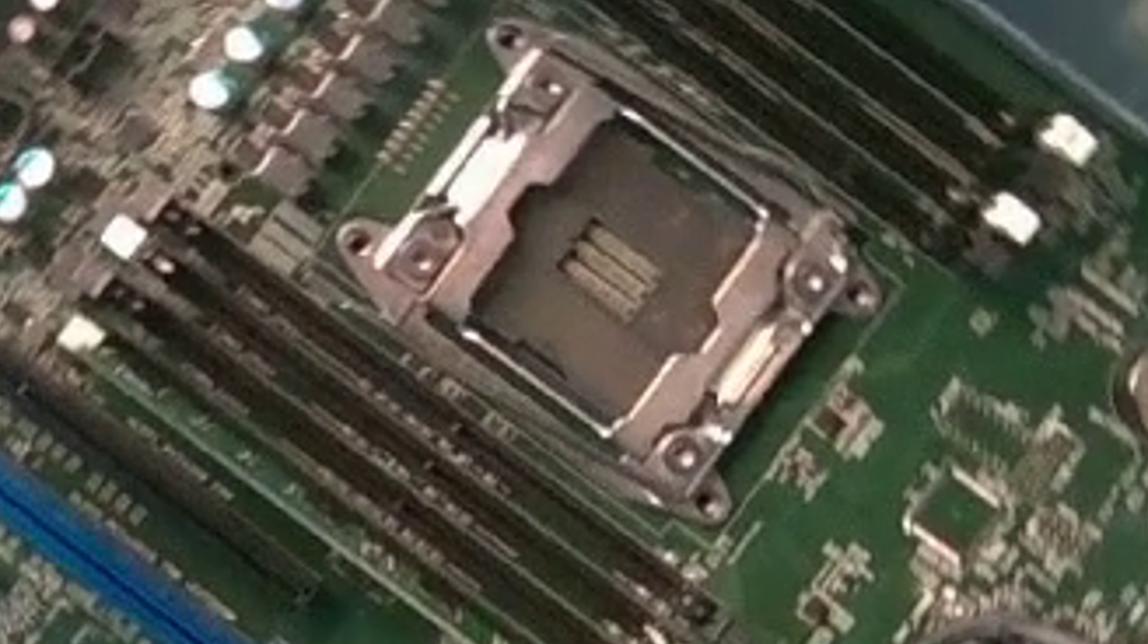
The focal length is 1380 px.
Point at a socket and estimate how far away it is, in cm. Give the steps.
Location: (610, 260)
Opposite edges: (455, 151), (782, 380)
Apparent size = √((782 − 455)² + (380 − 151)²) = 399 px
Actual size ≈ 8.6 cm
Distance from the camera = focal length × actual size ÷ apparent size = 1380 × 8.6 ÷ 399 = 29.7 cm
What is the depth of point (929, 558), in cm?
29.9
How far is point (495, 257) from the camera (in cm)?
29.5
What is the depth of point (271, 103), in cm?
30.5
